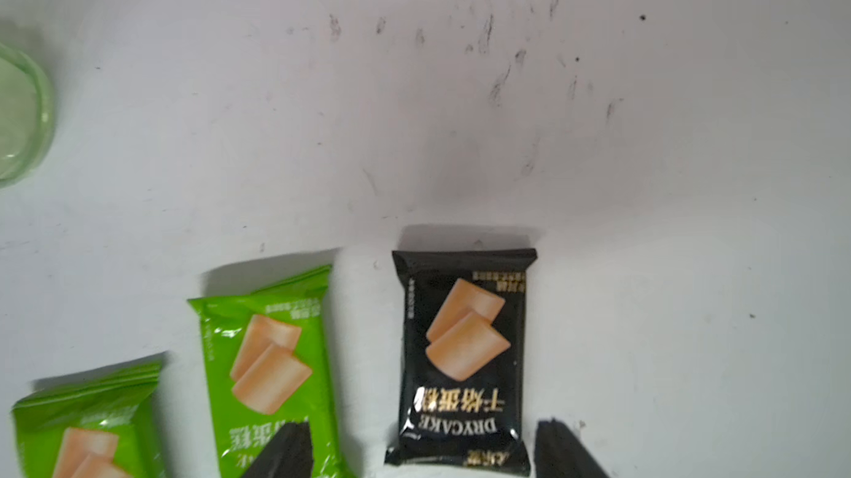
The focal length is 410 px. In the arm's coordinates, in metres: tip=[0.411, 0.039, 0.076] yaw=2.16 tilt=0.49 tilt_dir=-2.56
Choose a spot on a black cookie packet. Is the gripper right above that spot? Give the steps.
Black cookie packet: pixel (464, 289)
Going straight down, the gripper lands at: (419, 365)
Error right in the picture ≈ 0.016 m
Error up in the picture ≈ 0.025 m
Picture right, in the arm's axes = (cos(yaw), sin(yaw)) = (cos(2.16), sin(2.16)) = (-0.556, 0.831)
Picture up, in the arm's axes = (-sin(yaw), cos(yaw)) = (-0.831, -0.556)
Move = error right × picture right + error up × picture up = 0.016 × (-0.556, 0.831) + 0.025 × (-0.831, -0.556) = (-0.030, -0.001) m
Target = tip + move = (0.411, 0.039) + (-0.030, -0.001) = (0.381, 0.038) m
Length of the move = √((-0.030)² + (-0.001)²) = 0.030 m
Lined up (within 0.02 m)? 0.030 ≥ 0.02, so no
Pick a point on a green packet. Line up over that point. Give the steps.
Green packet: pixel (88, 442)
Going straight down, the gripper lands at: (419, 365)
Error right in the picture ≈ -0.117 m
Error up in the picture ≈ -0.026 m
Picture right, in the arm's axes = (cos(yaw), sin(yaw)) = (cos(2.16), sin(2.16)) = (-0.556, 0.831)
Picture up, in the arm's axes = (-sin(yaw), cos(yaw)) = (-0.831, -0.556)
Move = error right × picture right + error up × picture up = -0.117 × (-0.556, 0.831) + (-0.026) × (-0.831, -0.556) = (0.087, -0.083) m
Target = tip + move = (0.411, 0.039) + (0.087, -0.083) = (0.498, -0.044) m
Length of the move = √(0.087² + (-0.083)²) = 0.120 m
Lined up already (within 0.02 m)? 0.120 ≥ 0.02, so no
